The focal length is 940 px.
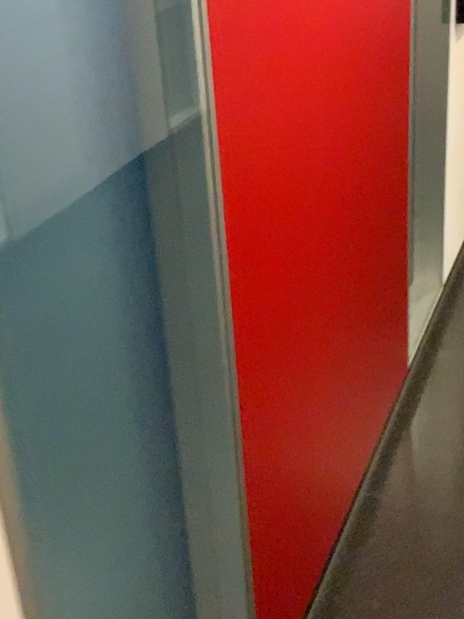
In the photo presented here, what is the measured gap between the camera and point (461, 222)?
3113mm

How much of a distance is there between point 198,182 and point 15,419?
35 cm

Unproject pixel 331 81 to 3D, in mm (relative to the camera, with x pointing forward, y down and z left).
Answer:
(1542, -380, -165)

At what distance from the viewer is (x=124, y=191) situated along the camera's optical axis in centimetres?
113

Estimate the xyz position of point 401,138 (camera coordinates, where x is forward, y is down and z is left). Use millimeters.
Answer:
(2099, -387, -384)

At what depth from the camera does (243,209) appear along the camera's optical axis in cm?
122

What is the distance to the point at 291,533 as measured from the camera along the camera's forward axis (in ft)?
5.48

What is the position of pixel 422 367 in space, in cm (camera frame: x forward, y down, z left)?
(255, 15, -52)

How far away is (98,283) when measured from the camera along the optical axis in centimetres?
112

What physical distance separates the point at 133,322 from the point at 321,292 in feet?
1.67

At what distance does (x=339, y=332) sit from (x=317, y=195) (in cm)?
32

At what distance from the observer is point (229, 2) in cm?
109

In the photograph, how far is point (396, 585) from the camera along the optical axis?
186 cm

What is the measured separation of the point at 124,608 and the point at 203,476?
198mm

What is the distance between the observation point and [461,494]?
208 centimetres

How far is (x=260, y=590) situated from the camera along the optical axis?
149cm
